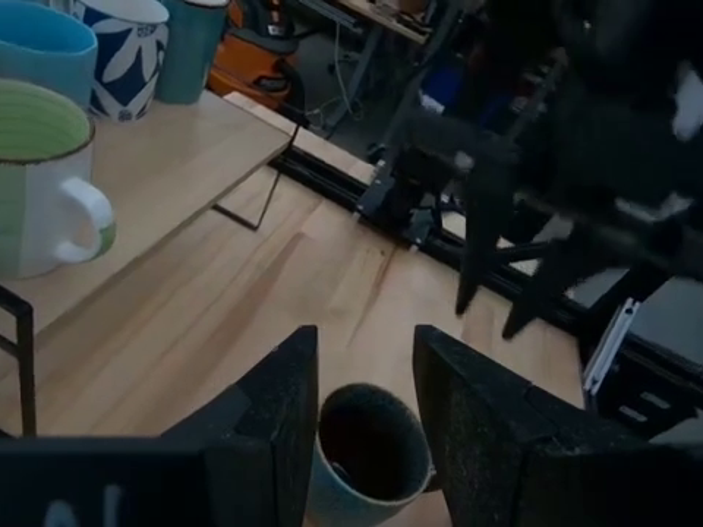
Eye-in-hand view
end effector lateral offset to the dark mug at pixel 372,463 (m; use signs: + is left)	-0.029
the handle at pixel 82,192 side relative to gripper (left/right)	left
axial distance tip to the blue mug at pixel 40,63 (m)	0.272
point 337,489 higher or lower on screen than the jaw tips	lower
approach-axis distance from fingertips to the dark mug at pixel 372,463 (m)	0.244
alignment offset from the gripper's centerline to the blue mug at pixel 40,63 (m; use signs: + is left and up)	[0.219, 0.078]
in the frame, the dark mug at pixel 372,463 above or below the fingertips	below
